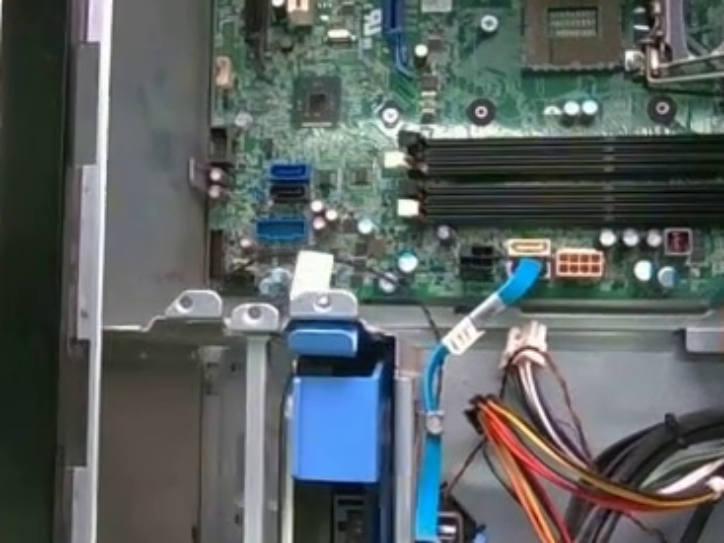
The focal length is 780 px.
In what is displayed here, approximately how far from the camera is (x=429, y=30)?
0.350 metres

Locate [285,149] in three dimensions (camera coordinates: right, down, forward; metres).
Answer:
(-0.034, -0.054, 0.352)

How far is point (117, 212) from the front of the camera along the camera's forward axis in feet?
0.870

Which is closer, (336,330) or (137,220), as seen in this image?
(336,330)

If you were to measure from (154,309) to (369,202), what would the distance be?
0.349 ft

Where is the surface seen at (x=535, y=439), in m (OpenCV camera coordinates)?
(0.060, 0.059, 0.269)

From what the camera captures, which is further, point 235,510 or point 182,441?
point 235,510

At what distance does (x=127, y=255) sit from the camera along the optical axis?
26.8cm

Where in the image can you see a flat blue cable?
(433,439)

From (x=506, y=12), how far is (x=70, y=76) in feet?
0.689

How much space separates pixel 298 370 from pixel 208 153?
0.581ft

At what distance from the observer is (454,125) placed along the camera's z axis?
34.4 cm

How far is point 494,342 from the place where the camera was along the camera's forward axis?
0.340 meters

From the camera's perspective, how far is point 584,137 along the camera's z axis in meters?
0.331

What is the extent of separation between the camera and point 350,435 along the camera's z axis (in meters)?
0.194

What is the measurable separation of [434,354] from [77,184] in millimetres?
138

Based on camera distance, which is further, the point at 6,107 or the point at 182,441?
the point at 182,441

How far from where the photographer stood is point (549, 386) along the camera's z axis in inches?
13.06
